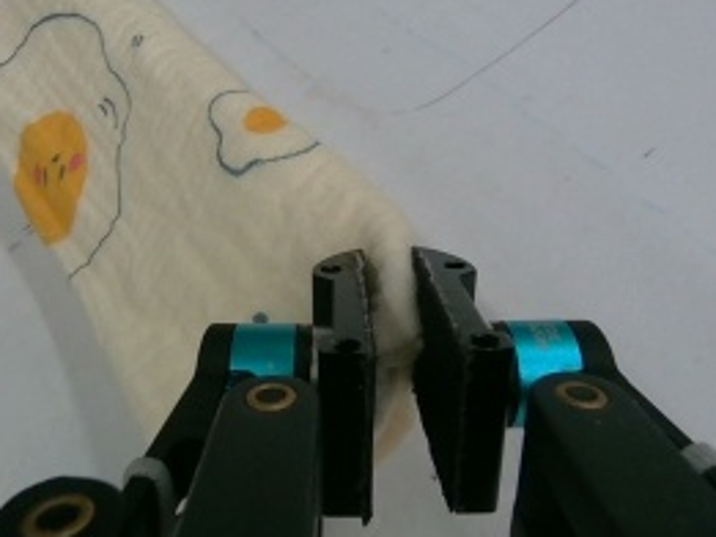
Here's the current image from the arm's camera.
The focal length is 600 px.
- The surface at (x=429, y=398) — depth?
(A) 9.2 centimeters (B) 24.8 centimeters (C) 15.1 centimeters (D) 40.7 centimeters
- (A) 9.2 centimeters
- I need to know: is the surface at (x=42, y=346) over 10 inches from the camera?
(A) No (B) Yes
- (A) No
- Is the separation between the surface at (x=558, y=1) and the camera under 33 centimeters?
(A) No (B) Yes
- (B) Yes
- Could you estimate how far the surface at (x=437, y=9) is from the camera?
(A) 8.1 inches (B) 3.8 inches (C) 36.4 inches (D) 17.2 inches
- (A) 8.1 inches
